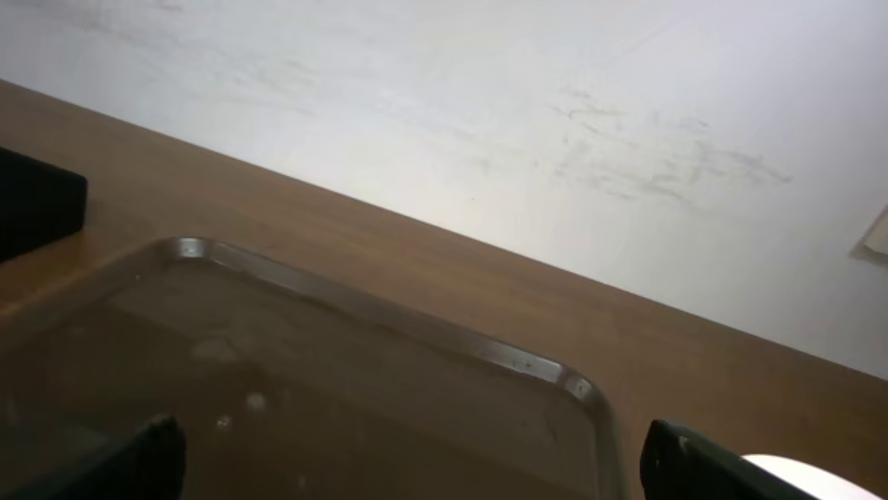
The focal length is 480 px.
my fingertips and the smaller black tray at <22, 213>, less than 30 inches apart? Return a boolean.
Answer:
true
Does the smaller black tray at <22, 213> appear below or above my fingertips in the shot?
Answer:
above
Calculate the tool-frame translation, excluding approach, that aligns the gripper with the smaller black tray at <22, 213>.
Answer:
12.3 inches left, 1.9 inches down
